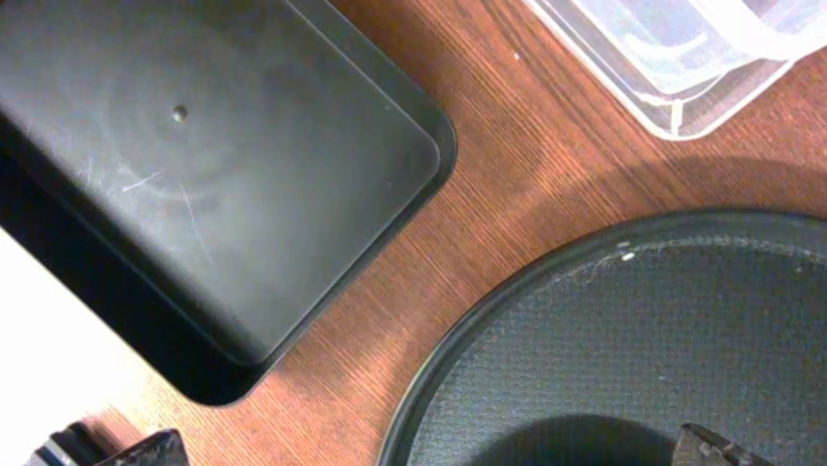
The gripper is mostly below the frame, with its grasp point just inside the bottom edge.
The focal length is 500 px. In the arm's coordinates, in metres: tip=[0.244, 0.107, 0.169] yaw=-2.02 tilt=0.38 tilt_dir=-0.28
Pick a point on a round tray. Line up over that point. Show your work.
Round tray: pixel (721, 320)
Where the gripper would land: (455, 311)
Gap right in the image ~ 0.142 m
Gap up in the image ~ -0.002 m
Image right, in the arm's axes = (cos(yaw), sin(yaw)) = (cos(-2.02), sin(-2.02)) = (-0.434, -0.901)
Image up, in the arm's axes = (-sin(yaw), cos(yaw)) = (0.901, -0.434)
Move = gap right * image right + gap up * image up = 0.142 * (-0.434, -0.901) + (-0.002) * (0.901, -0.434) = (-0.063, -0.127) m
Goal = tip + move = (0.244, 0.107) + (-0.063, -0.127) = (0.181, -0.020) m
Distance to move = sqrt((-0.063)**2 + (-0.127)**2) = 0.142 m
Lined up to begin with (within 0.02 m)? 0.142 >= 0.02, so no
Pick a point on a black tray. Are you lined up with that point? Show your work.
Black tray: pixel (220, 128)
Where the gripper would land: (455, 311)
Gap right in the image ~ -0.128 m
Gap up in the image ~ 0.098 m
Image right, in the arm's axes = (cos(yaw), sin(yaw)) = (cos(-2.02), sin(-2.02)) = (-0.434, -0.901)
Image up, in the arm's axes = (-sin(yaw), cos(yaw)) = (0.901, -0.434)
Move = gap right * image right + gap up * image up = -0.128 * (-0.434, -0.901) + 0.098 * (0.901, -0.434) = (0.144, 0.073) m
Goal = tip + move = (0.244, 0.107) + (0.144, 0.073) = (0.388, 0.180) m
Distance to move = sqrt(0.144**2 + 0.073**2) = 0.161 m
Lined up (within 0.02 m)? 0.161 >= 0.02, so no
